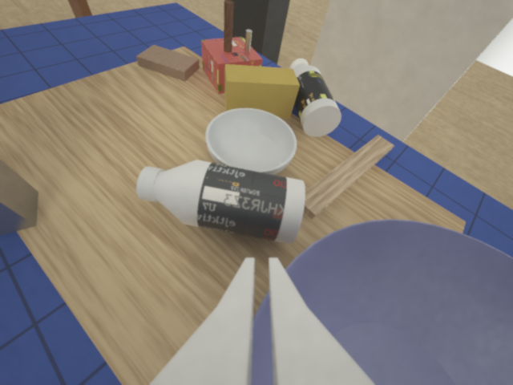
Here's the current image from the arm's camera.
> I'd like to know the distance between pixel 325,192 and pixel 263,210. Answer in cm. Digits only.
10
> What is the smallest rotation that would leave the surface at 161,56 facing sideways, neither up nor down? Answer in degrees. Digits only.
90
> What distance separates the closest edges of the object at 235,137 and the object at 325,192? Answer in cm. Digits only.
3
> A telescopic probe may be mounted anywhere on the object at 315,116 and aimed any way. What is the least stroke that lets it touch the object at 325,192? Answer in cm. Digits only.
4
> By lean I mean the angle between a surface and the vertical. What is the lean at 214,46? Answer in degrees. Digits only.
90
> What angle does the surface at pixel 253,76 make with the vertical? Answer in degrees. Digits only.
90
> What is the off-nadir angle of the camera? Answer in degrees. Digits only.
35
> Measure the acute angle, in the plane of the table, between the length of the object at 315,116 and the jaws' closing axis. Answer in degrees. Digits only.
82
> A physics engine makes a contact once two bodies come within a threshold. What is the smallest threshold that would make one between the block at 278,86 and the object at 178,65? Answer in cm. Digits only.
7
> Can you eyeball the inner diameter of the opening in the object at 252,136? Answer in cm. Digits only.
10
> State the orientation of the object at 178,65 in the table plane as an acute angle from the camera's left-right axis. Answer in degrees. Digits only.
19
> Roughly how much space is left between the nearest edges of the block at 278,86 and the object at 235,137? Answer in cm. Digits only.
2
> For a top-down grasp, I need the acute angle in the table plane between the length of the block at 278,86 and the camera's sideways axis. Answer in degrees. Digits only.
7
